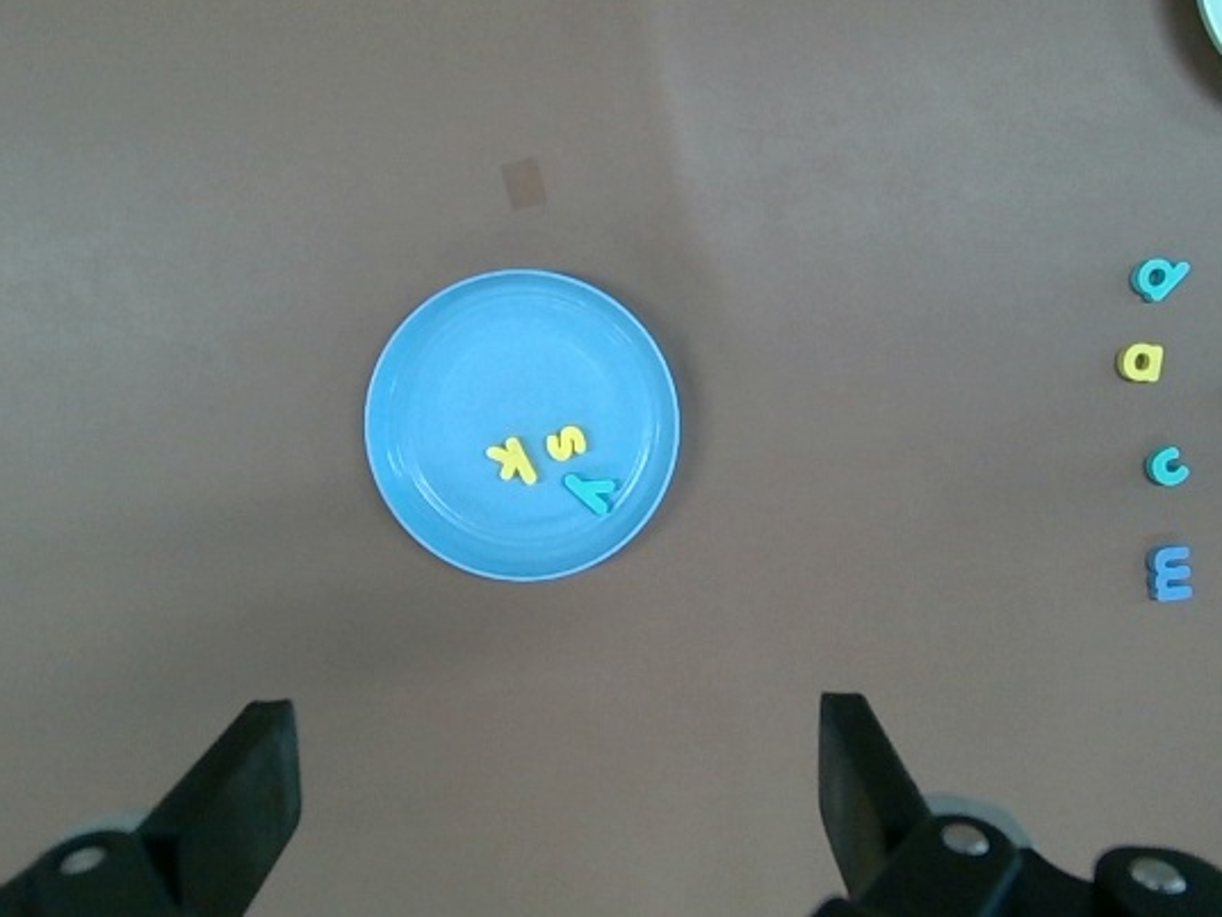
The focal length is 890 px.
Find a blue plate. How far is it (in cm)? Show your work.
Pixel: (527, 356)
Edge pixels: (365, 425), (678, 425)
Size in the image = 678 − 365 = 313 px
Physical size ≈ 19.7 cm
Distance = focal length × physical size ÷ size in the image = 890 × 19.7 ÷ 313 = 56.0 cm
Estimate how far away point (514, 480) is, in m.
0.58
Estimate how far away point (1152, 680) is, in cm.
59.6
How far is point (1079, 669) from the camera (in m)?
0.59
